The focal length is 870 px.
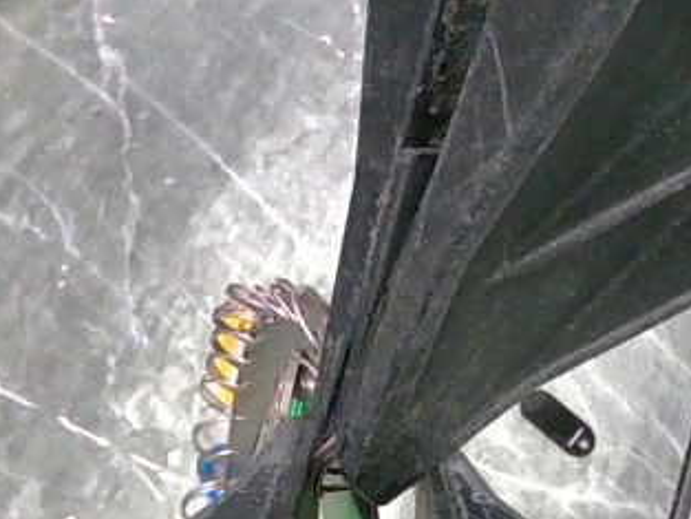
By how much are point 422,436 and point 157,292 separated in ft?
1.315

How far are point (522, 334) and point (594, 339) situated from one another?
0.036ft

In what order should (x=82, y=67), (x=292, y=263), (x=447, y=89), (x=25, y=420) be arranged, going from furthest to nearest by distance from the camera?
1. (x=82, y=67)
2. (x=292, y=263)
3. (x=25, y=420)
4. (x=447, y=89)

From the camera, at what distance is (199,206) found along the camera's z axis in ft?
1.738

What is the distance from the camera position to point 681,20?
0.098 meters

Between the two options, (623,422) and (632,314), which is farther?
(623,422)

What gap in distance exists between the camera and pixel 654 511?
46.2 centimetres

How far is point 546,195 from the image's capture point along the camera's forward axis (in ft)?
0.328

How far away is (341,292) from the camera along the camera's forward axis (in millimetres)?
113

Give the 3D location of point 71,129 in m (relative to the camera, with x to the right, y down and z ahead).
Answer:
(-0.168, -0.079, 0.548)

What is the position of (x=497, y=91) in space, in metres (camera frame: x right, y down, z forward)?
(0.016, -0.017, 0.089)

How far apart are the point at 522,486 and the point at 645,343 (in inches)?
5.13

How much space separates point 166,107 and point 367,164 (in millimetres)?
484

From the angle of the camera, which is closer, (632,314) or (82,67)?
(632,314)

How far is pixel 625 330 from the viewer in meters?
0.114

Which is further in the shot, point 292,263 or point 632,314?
point 292,263

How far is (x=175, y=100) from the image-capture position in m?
0.573

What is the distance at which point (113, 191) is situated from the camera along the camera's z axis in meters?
0.528

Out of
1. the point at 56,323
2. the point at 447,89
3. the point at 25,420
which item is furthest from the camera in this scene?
the point at 56,323

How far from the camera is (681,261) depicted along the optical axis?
11.5 cm

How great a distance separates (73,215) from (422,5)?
449 mm

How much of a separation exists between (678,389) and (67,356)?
353 millimetres

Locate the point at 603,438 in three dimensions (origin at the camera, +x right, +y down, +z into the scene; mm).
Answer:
(148, 102, 483)
